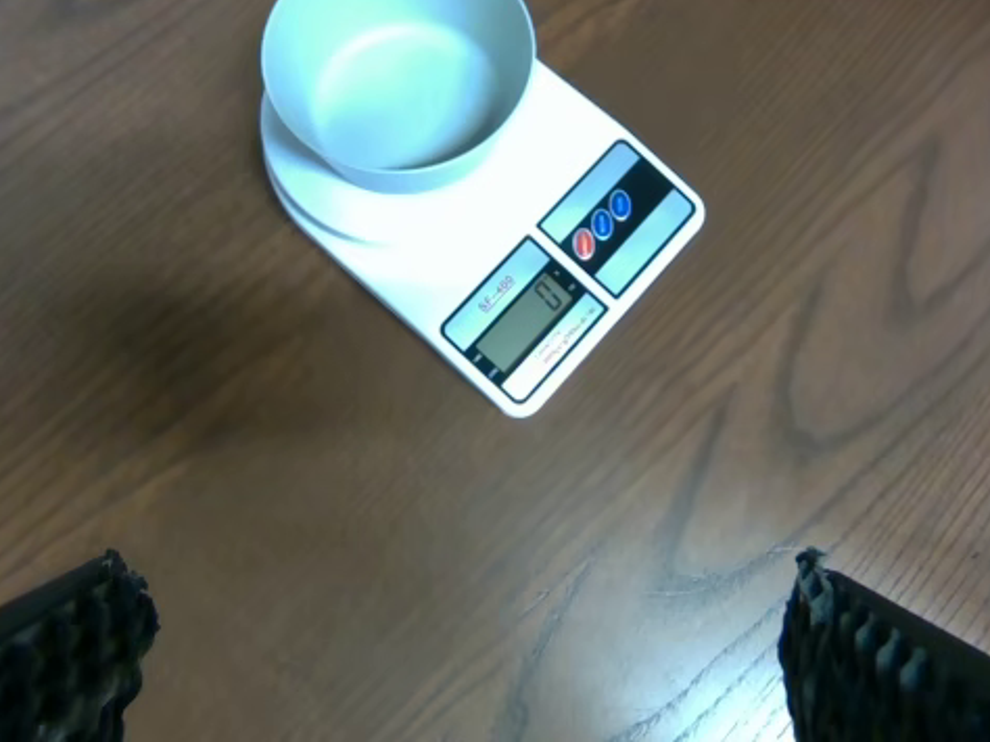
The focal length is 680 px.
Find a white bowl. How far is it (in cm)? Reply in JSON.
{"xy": [397, 65], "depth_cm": 34.4}
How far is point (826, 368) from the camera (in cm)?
35.0
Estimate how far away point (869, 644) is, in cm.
8.0
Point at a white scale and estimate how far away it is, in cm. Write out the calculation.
Position in the image: (510, 260)
Endpoints: (370, 289), (560, 78)
Size in the image = sqrt((560 - 370)^2 + (289 - 78)^2) = 284 px
Physical size: about 15.3 cm
Distance = focal length * physical size / size in the image = 680 * 15.3 / 284 = 36.6 cm
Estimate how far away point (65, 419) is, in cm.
34.6
